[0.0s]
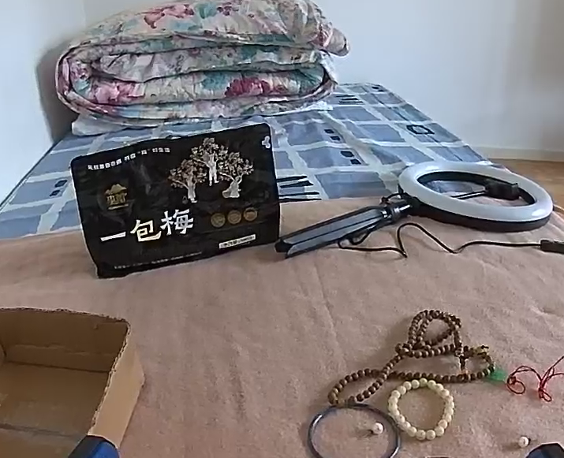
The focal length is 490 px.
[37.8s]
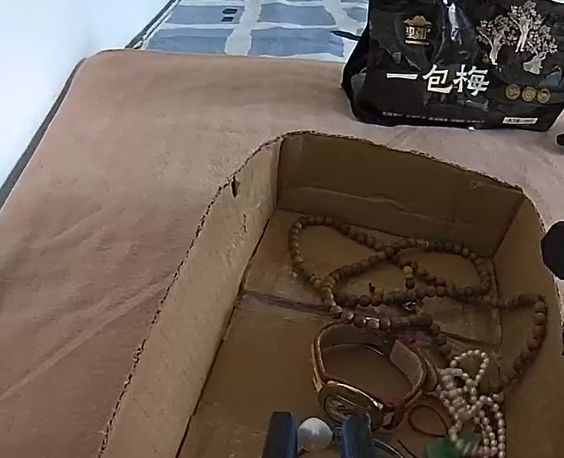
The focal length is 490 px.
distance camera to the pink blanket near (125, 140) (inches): 15.9
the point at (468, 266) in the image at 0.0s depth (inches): 22.2
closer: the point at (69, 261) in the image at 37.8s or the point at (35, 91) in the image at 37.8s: point at (69, 261) in the image at 37.8s
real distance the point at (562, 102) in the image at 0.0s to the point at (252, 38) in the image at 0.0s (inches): 57.5
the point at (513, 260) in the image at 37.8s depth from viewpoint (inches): 10.9
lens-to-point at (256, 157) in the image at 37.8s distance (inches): 11.1
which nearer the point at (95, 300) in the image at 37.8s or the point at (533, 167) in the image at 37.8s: point at (95, 300) in the image at 37.8s
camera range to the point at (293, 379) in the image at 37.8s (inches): 9.3
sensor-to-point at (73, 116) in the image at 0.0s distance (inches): 53.9
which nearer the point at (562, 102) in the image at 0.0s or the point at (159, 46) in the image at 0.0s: point at (159, 46) in the image at 0.0s
